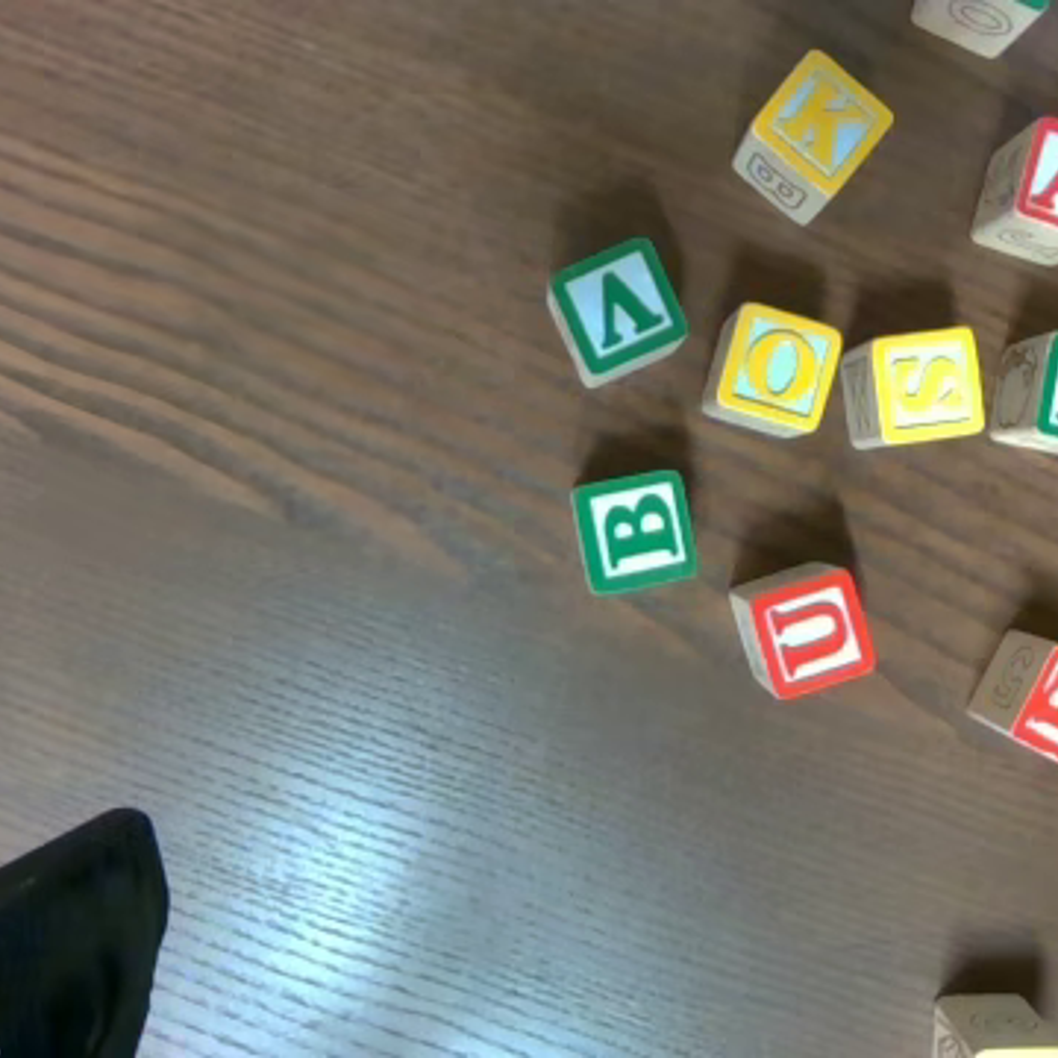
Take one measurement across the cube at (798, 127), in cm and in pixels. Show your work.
Actual size ≈ 3.1 cm
Edges: (767, 103), (854, 172)
Apparent size = sqrt((854 - 767)^2 + (172 - 103)^2) = 111 px
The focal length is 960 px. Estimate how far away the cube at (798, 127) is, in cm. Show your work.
Depth = focal length * actual size / apparent size = 960 * 3.1 / 111 = 26.8 cm
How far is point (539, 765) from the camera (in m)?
0.294
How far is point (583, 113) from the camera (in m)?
0.287
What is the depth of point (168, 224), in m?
0.281
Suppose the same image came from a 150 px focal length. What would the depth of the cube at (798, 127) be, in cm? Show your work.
Depth = focal length * actual size / apparent size = 150 * 3.1 / 111 = 4.2 cm
